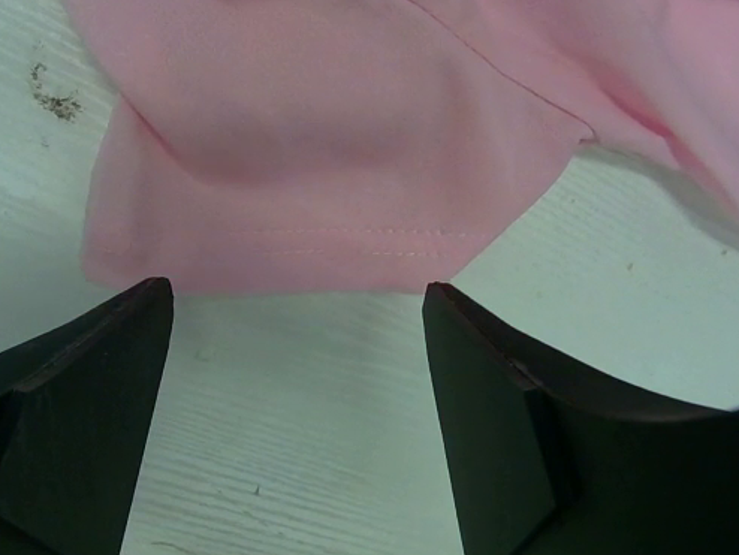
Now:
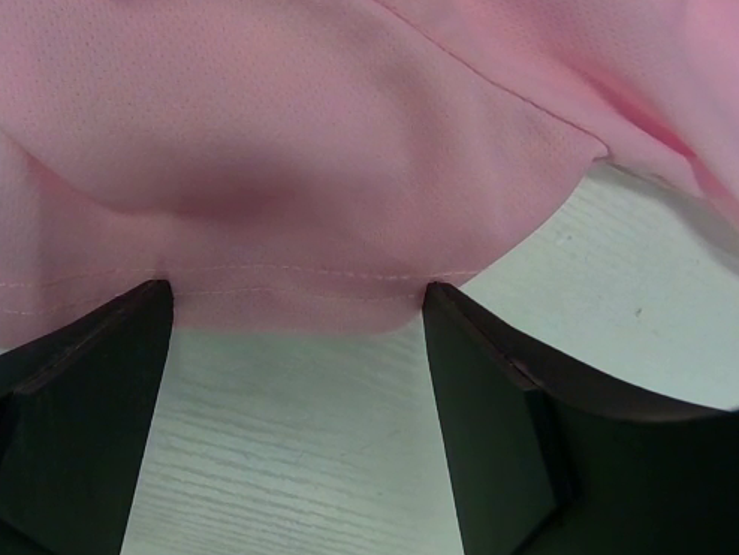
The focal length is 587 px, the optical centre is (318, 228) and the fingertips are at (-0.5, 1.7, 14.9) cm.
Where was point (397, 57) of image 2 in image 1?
[430, 51]
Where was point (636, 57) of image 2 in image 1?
[627, 51]
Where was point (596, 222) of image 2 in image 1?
[594, 188]
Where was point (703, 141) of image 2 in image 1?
[682, 123]
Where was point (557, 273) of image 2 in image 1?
[561, 231]
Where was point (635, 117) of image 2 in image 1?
[625, 100]
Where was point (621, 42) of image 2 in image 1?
[615, 39]
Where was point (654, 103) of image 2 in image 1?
[641, 89]
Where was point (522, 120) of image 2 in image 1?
[526, 107]
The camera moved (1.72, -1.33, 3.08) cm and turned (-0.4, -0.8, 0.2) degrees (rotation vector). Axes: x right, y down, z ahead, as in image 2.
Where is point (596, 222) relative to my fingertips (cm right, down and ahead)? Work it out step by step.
In image 1: (594, 188)
Lens distortion: small
Without the rotation = (594, 188) rotated by (0.4, 0.8, -0.2) degrees = (604, 183)
Disparity in y = 183 - 222 = -39 px
Pixels from centre = 183 - 228 = -45 px
Depth = (focal length · move down - pixels from centre · move ahead) / disparity = (587 · (-1.33) - (-45) · 3.08) / (-39) = (-780.71 - (-138.6)) / (-39) = -642.11 / (-39) = 16.5 cm
Right of the camera = (x - centre x) · depth / focal length = (596 - 318) · 16.5 / 587 = 7.8 cm
Down from the camera = (y - centre y) · depth / focal length = (222 - 228) · 16.5 / 587 = -0.2 cm
Offset = (right, down, depth) - fingertips = (7.8, -0.2, 16.5) - (-0.5, 1.7, 14.9) = (8.3, -1.9, 1.6) cm
Between the fingers? no
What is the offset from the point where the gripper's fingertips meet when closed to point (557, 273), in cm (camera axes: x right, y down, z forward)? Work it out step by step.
In image 1: (561, 231)
Lens distortion: small
Without the rotation = (561, 231) rotated by (0.4, 0.8, -0.2) degrees = (571, 226)
Disparity in y = 226 - 273 = -47 px
Pixels from centre = 226 - 228 = -2 px
Depth = (focal length · move down - pixels from centre · move ahead) / disparity = (587 · (-1.33) - (-2) · 3.08) / (-47) = (-780.71 - (-6.16)) / (-47) = -774.55 / (-47) = 16.5 cm
Right of the camera = (x - centre x) · depth / focal length = (557 - 318) · 16.5 / 587 = 6.7 cm
Down from the camera = (y - centre y) · depth / focal length = (273 - 228) · 16.5 / 587 = 1.3 cm
Offset = (right, down, depth) - fingertips = (6.7, 1.3, 16.5) - (-0.5, 1.7, 14.9) = (7.2, -0.4, 1.6) cm
Between the fingers? no
